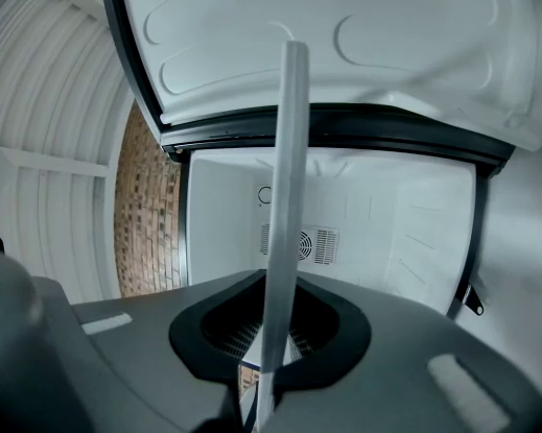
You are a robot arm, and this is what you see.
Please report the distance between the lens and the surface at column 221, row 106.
Approx. 11.9 centimetres

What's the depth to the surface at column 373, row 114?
Approx. 9.1 centimetres

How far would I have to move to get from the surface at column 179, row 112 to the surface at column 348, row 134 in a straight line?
Approx. 17.3 centimetres

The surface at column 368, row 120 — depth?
Approx. 9.5 centimetres

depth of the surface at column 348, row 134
Approx. 10.9 centimetres

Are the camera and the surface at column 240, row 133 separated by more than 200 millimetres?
No

